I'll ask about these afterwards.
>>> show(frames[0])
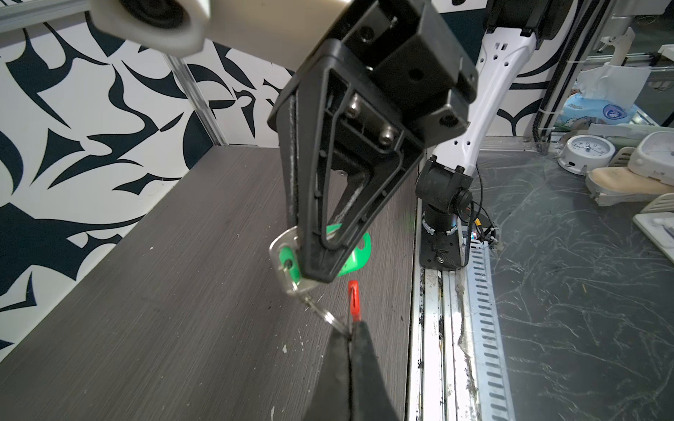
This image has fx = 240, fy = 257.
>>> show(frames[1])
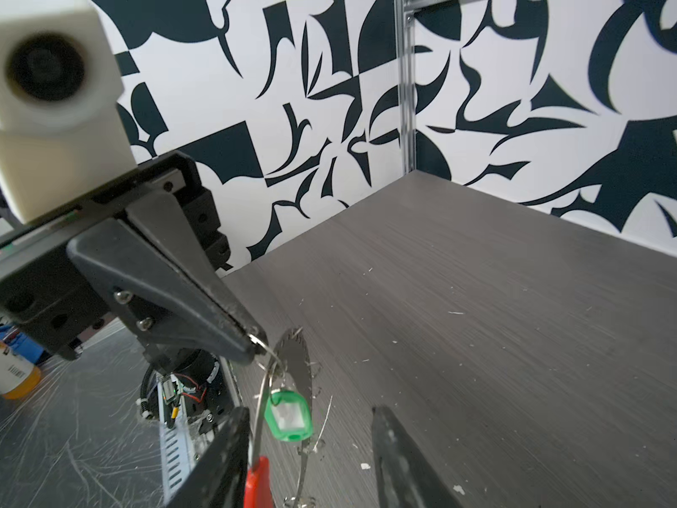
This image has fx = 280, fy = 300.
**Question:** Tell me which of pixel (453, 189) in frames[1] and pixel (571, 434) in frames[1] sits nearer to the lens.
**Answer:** Pixel (571, 434) in frames[1] is in front.

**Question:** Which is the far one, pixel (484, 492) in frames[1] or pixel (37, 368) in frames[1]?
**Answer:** Pixel (37, 368) in frames[1] is the more distant one.

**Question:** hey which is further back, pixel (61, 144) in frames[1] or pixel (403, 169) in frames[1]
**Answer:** Pixel (403, 169) in frames[1].

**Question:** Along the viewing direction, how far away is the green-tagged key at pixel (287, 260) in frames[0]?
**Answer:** 0.108 m from the camera.

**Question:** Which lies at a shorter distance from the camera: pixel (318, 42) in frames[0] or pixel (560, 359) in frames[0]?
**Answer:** Pixel (318, 42) in frames[0] is closer to the camera.

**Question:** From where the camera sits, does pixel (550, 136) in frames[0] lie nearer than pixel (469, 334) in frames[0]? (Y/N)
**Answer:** N

